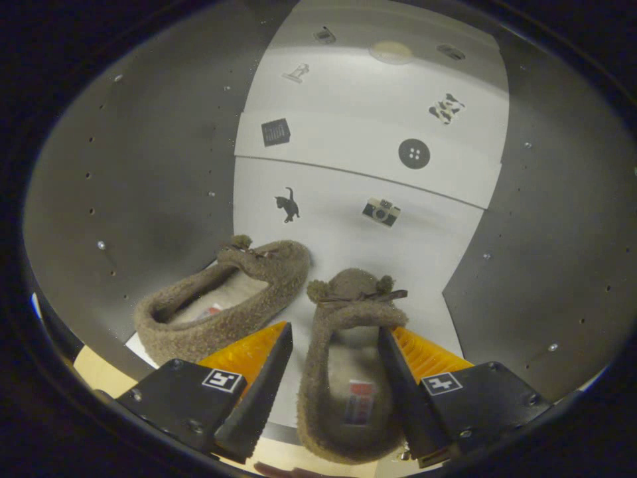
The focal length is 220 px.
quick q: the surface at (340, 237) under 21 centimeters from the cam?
No.
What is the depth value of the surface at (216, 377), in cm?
The depth is 7 centimeters.
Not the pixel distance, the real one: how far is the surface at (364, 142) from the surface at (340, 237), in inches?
It comes to 6 inches.
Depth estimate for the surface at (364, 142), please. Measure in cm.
About 23 centimeters.
